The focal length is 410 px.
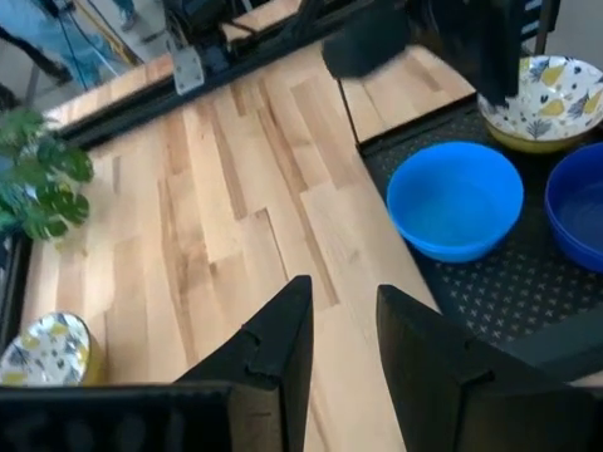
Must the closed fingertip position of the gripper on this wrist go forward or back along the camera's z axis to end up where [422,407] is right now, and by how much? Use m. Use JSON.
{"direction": "back", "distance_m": 0.035}

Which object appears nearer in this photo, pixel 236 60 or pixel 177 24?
pixel 177 24

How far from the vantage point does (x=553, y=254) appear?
0.370 metres

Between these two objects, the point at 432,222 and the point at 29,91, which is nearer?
the point at 432,222

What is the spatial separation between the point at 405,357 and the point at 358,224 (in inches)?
14.77

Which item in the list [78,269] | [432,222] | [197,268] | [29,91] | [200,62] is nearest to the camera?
[432,222]

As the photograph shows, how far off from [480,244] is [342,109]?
293 millimetres

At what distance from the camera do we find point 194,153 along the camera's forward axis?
60.6 centimetres

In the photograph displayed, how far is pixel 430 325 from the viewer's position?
8.0 centimetres

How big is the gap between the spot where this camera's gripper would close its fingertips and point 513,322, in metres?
0.304

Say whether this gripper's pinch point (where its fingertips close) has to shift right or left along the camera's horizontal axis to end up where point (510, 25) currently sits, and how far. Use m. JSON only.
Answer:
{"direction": "right", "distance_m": 0.113}

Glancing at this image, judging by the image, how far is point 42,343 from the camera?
18.18 inches

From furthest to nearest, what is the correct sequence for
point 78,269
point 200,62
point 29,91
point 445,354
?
point 29,91 > point 200,62 > point 78,269 > point 445,354

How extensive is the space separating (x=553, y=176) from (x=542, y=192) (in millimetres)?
55

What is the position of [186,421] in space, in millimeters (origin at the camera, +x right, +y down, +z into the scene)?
(-10, 17, 36)

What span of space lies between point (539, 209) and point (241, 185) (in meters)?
0.348

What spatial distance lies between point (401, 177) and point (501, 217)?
104mm

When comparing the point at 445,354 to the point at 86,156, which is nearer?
the point at 445,354

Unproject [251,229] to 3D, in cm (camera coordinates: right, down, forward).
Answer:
(-6.0, 0.4, 49.8)

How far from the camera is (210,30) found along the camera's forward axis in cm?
62.8

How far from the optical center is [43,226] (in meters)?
0.547

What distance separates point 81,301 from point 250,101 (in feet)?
1.218

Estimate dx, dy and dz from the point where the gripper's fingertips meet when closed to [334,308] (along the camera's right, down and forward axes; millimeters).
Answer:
(22, 63, 302)

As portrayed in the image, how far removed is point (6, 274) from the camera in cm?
57.5

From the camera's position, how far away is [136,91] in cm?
72.1

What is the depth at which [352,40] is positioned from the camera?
0.748 ft

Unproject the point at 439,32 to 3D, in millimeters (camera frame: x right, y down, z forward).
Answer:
(82, -116, 242)
